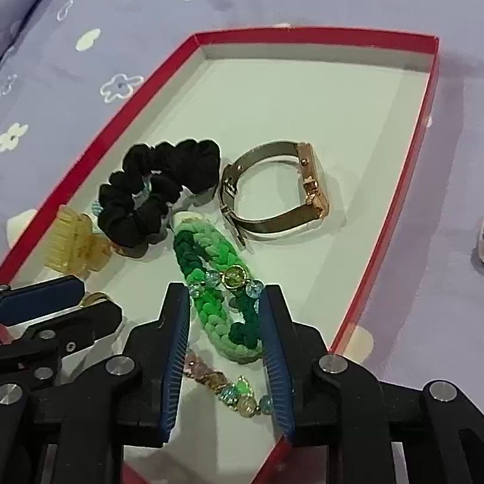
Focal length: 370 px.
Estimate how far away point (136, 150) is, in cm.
23.2
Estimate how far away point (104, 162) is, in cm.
27.0
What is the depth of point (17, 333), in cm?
19.9
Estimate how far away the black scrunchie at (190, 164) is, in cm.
22.7
